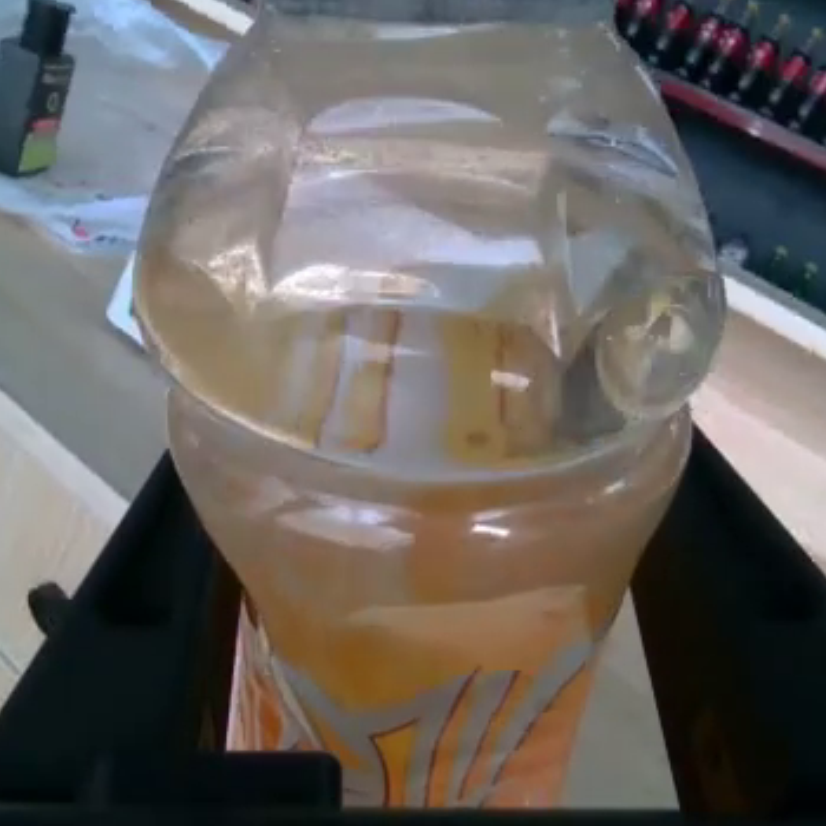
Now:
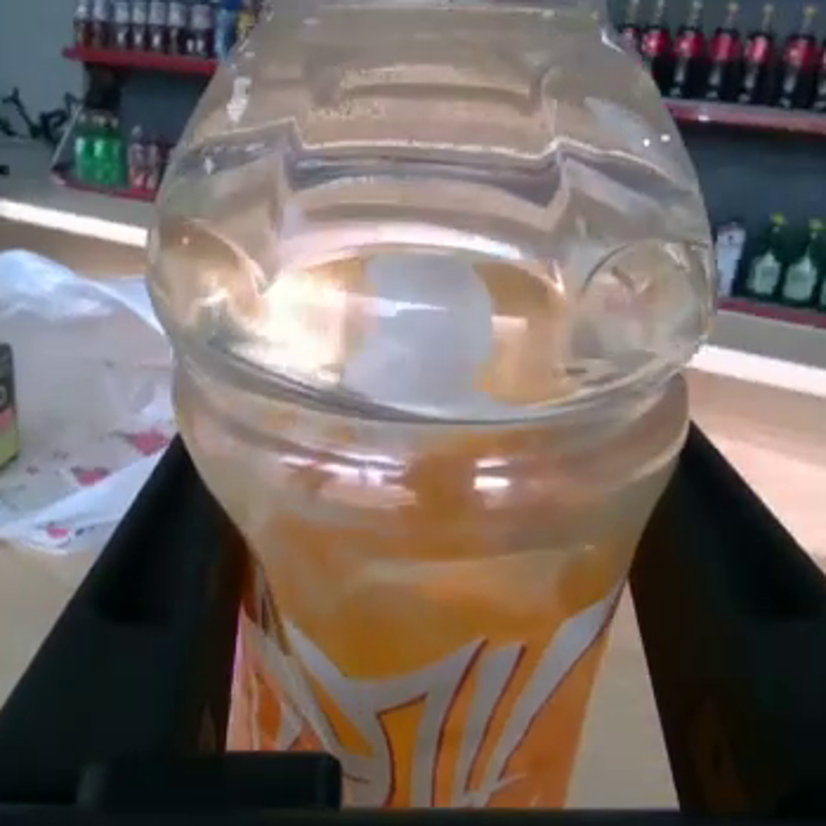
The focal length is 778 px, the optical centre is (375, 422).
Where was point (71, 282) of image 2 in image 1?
[150, 20]
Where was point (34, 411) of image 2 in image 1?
[71, 138]
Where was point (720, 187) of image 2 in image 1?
[739, 207]
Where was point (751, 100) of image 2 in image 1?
[800, 129]
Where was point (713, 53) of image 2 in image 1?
[782, 71]
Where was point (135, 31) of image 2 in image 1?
out of view
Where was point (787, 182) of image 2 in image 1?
[802, 220]
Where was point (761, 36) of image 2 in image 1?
out of view
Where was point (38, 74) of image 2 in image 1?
out of view
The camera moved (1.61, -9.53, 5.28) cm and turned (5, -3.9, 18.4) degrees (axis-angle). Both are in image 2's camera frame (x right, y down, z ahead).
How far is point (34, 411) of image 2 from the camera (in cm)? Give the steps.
Match in image 1: (71, 138)
Lens distortion: small
With the camera's turn undone = (71, 138) rotated by (-5, 3.9, -18.4) degrees = (76, 314)
Disparity in y = 314 - 411 = -97 px
Pixels from centre = 314 - 422 = -108 px
Depth = (focal length × move down - pixels from centre × move ahead) / disparity = (778 × (-9.53) - (-108) × 5.28) / (-97) = (-7414.34 - (-570.24)) / (-97) = -6844.1 / (-97) = 70.6 cm
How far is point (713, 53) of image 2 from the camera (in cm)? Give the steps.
Match in image 1: (782, 71)
Lens distortion: small
With the camera's turn undone = (782, 71) rotated by (-5, 3.9, -18.4) degrees = (710, 23)
Disparity in y = 23 - 53 = -30 px
Pixels from centre = 23 - 422 = -399 px
Depth = (focal length × move down - pixels from centre × move ahead) / disparity = (778 × (-9.53) - (-399) × 5.28) / (-30) = (-7414.34 - (-2106.72)) / (-30) = -5307.62 / (-30) = 176.9 cm
